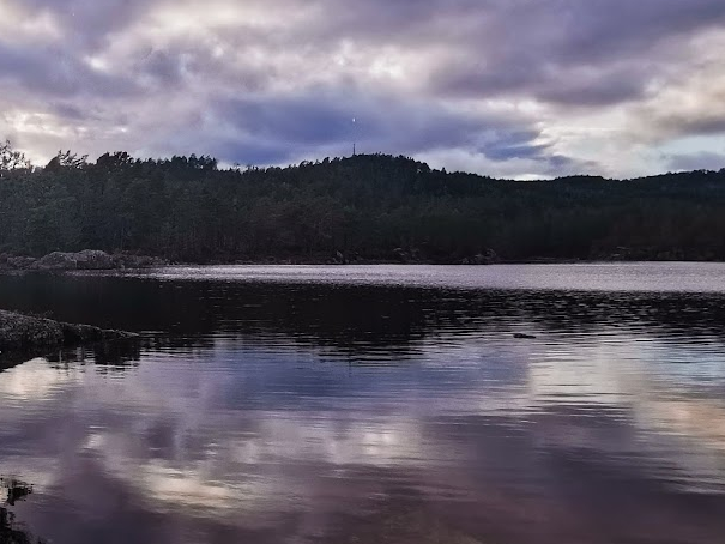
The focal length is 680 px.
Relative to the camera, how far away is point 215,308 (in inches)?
2140

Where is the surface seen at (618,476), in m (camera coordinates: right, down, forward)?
(4.99, 4.02, 13.60)

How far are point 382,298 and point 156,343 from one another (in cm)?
3625

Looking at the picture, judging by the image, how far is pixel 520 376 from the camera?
25.4 metres

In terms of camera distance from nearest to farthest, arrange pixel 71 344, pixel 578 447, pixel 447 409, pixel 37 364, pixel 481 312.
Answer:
pixel 578 447 → pixel 447 409 → pixel 37 364 → pixel 71 344 → pixel 481 312

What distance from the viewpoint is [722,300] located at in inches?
2640

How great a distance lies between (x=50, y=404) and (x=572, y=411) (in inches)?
597

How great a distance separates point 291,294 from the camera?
7237cm

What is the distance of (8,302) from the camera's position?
5487 cm

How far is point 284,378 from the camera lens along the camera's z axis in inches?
975

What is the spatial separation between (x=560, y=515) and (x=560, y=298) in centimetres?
6042

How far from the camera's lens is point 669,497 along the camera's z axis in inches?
487

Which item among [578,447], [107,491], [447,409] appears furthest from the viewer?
[447,409]

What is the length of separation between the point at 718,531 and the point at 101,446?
40.3 ft

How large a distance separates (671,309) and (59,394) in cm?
4981

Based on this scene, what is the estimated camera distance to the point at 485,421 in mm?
18273

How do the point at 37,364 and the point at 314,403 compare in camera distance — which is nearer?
the point at 314,403

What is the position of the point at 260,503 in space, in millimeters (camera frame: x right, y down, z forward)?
(-1765, 4013, 11576)

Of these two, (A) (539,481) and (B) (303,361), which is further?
(B) (303,361)

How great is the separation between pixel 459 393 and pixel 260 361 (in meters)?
9.93

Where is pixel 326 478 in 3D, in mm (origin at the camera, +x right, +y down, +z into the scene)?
(-706, 4005, 13048)

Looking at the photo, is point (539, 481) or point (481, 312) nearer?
point (539, 481)

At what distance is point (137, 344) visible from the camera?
110 feet
